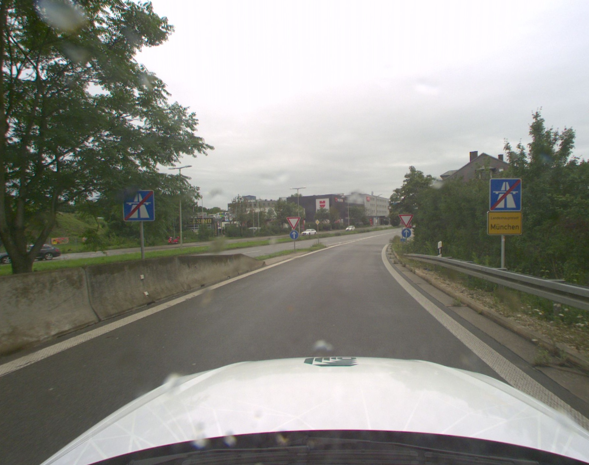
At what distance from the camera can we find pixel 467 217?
534 inches

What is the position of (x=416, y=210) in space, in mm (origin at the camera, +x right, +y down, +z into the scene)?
(9005, -1577, 22610)

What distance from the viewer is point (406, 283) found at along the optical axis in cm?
998

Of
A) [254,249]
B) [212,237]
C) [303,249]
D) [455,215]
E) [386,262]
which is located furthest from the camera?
[212,237]

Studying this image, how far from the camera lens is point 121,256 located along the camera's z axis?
89.4 feet

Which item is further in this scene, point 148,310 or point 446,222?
point 446,222

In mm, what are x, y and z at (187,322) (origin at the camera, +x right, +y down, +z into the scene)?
(-1862, 1574, 5858)

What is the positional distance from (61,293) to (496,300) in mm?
8125

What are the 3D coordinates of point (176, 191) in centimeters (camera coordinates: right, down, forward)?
(-394, -135, 1123)

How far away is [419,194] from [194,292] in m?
16.6

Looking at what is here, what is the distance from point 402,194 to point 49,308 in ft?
76.8

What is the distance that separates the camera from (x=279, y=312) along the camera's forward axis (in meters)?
6.48

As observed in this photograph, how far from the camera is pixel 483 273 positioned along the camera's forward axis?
714 cm

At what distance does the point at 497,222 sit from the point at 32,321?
31.3ft

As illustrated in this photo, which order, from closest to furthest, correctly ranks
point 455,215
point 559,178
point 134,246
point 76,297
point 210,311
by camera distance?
point 76,297, point 210,311, point 559,178, point 455,215, point 134,246

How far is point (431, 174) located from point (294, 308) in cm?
2008

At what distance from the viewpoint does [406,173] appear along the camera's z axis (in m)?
23.5

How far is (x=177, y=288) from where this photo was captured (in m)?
8.67

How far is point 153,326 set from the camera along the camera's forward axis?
568cm

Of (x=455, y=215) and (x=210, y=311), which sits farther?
(x=455, y=215)

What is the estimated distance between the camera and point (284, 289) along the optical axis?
9329mm

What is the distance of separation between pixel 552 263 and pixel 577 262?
65cm

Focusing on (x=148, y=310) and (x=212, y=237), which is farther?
(x=212, y=237)
